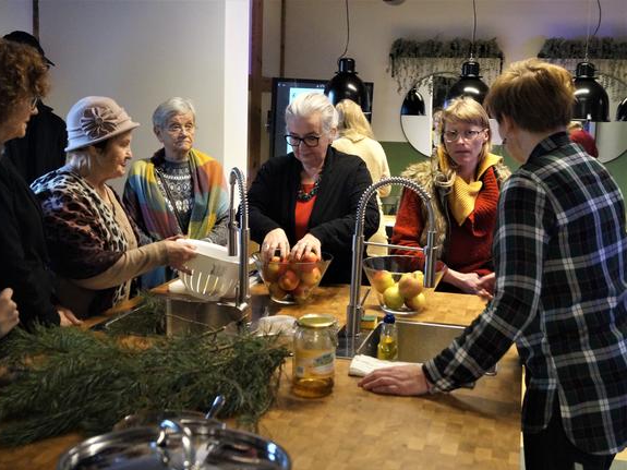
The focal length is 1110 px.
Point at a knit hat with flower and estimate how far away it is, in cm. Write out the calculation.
Location: (96, 121)
Edges: (67, 130), (127, 113)
Apparent size = sqrt((127 - 67)^2 + (130 - 113)^2) = 62 px
Physical size ≈ 23.1 cm
Depth = focal length * physical size / apparent size = 1110 * 23.1 / 62 = 413.6 cm
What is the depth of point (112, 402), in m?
2.96
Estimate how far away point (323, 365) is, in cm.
327.3
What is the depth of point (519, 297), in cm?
322.2
